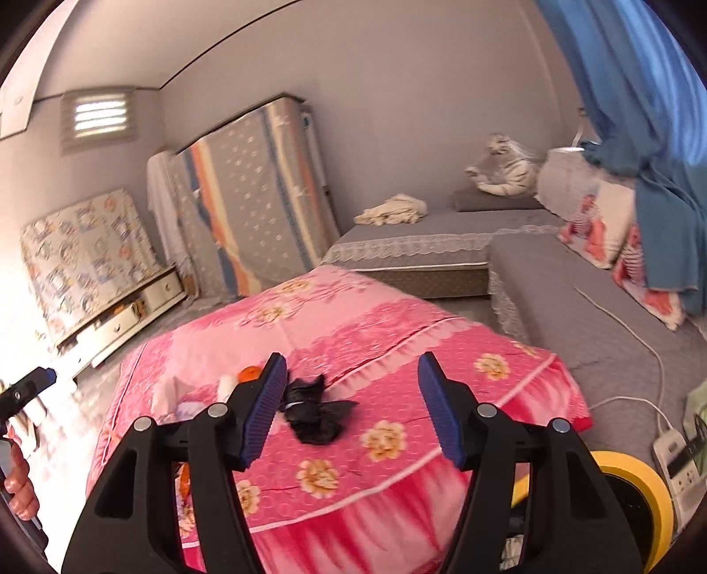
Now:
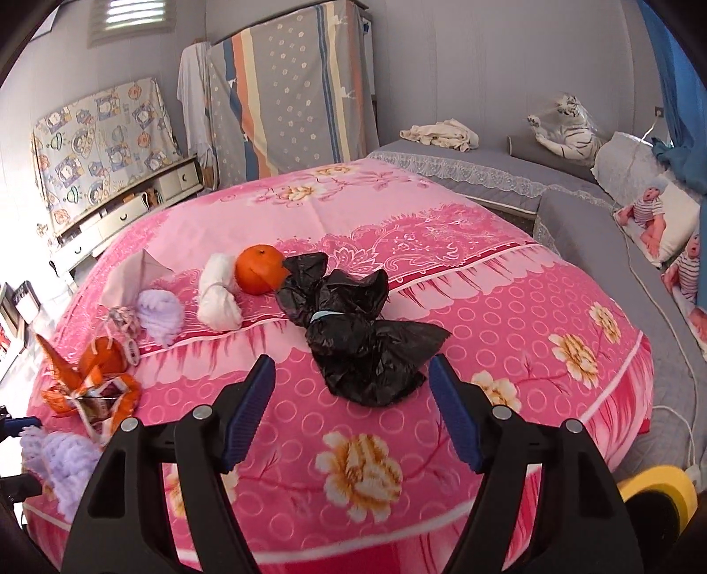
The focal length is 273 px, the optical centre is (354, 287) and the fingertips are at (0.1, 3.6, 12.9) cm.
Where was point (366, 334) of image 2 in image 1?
[313, 411]
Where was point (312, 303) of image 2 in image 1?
[286, 399]
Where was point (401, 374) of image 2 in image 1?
[331, 428]
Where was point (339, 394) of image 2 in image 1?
[304, 442]
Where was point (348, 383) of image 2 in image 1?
[307, 435]
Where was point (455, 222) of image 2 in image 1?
[380, 321]
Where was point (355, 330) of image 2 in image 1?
[307, 410]
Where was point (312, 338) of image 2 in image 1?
[286, 417]
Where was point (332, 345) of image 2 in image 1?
[297, 419]
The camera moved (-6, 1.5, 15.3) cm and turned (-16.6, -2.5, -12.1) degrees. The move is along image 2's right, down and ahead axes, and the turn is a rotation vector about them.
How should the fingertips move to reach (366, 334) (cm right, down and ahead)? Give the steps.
Same point in image 1: (313, 411)
Lens distortion: too large to triangulate
Depth by eye ≈ 16.0 cm
Right of the camera = (x - centre x) * depth / focal length = (366 - 354) * 16.0 / 273 = 0.7 cm
Down from the camera = (y - centre y) * depth / focal length = (334 - 287) * 16.0 / 273 = 2.8 cm
From the fingertips = (right, down, depth) - fingertips = (0.7, 2.8, 16.0) - (0.1, 3.6, 12.9) = (0.6, -0.8, 3.1) cm
Between the fingers? no
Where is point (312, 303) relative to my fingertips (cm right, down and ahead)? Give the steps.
Same point in image 1: (286, 399)
Lens distortion: too large to triangulate
Depth by eye ≈ 18.3 cm
Right of the camera = (x - centre x) * depth / focal length = (312 - 354) * 18.3 / 273 = -2.8 cm
Down from the camera = (y - centre y) * depth / focal length = (303 - 287) * 18.3 / 273 = 1.1 cm
From the fingertips = (right, down, depth) - fingertips = (-2.8, 1.1, 18.3) - (0.1, 3.6, 12.9) = (-2.9, -2.5, 5.4) cm
Between the fingers? no
